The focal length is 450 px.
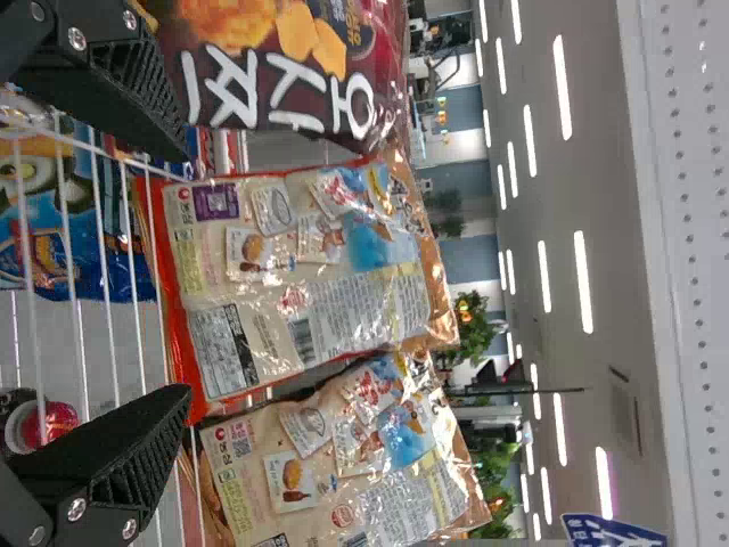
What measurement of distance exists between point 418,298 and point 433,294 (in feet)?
0.043

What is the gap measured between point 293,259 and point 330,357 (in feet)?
0.248

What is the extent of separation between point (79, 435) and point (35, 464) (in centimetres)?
1.3

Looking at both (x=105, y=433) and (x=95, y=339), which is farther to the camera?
(x=95, y=339)

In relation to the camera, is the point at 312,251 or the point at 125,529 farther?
the point at 312,251

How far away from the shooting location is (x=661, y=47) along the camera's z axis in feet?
1.017

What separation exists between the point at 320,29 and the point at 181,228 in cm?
17.5

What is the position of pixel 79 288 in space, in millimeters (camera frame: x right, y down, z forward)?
(-228, 14, 349)

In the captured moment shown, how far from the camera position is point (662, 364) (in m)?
0.323

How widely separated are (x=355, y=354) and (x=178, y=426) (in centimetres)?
21.0

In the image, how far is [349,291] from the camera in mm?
331

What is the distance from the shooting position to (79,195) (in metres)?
0.344

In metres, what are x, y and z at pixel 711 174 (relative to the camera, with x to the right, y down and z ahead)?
(0.238, -0.067, 0.310)

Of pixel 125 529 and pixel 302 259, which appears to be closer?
pixel 125 529

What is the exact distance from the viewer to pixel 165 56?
274 mm

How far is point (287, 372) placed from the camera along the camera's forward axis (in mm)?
315

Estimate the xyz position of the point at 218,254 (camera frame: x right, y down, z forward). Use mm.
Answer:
(-104, -11, 308)

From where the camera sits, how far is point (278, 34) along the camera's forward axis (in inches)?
12.00

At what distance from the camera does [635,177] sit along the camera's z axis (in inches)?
12.55

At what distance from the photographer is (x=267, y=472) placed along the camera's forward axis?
12.38 inches

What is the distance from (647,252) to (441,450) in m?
0.213
